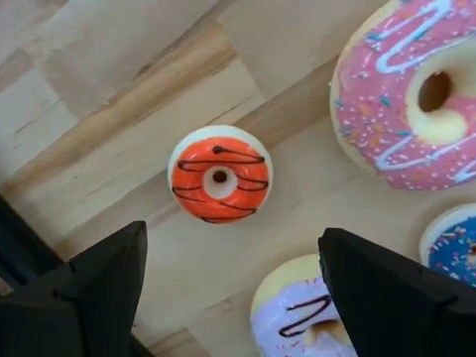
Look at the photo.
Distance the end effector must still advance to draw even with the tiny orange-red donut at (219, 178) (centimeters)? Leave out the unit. 5.0
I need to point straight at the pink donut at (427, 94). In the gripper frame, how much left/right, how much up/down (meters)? right 0.086 / up 0.044
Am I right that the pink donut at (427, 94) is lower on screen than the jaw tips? no
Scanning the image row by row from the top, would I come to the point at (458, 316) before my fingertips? no
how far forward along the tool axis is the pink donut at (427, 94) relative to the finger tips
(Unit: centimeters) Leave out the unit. 4.8
